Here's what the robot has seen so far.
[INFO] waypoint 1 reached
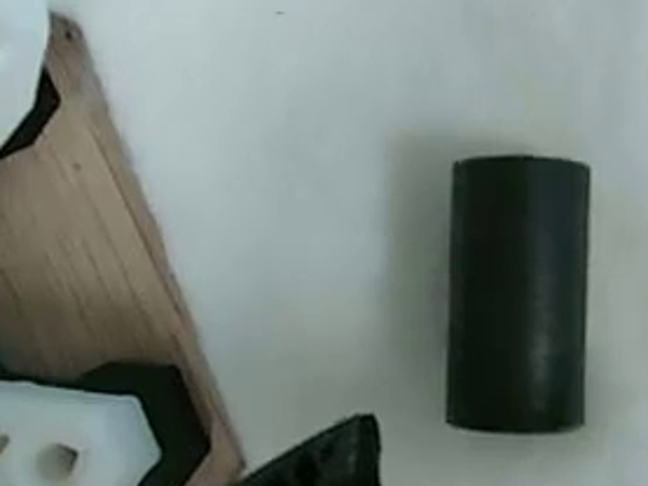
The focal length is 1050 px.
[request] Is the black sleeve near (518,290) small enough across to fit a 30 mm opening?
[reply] Yes.
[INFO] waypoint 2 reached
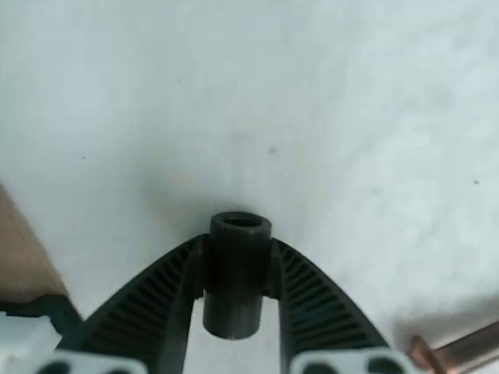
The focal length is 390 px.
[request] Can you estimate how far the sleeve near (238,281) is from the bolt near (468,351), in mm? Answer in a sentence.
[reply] My estimate is 76 mm.
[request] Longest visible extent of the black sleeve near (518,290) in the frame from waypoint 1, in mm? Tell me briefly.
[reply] About 36 mm, I think.
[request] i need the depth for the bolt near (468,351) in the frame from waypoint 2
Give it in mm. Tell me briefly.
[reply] Somewhere near 122 mm.
